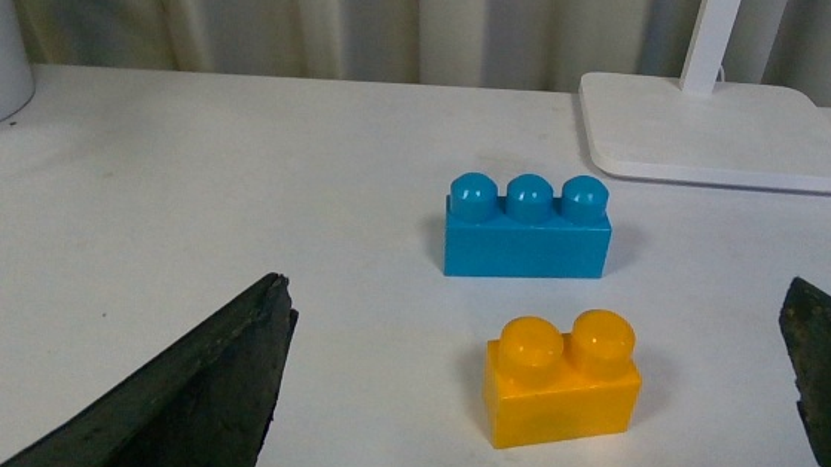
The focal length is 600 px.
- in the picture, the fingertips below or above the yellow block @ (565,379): Above
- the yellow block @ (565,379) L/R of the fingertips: Right
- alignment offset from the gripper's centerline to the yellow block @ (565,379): Right 2.8 cm, down 12.8 cm
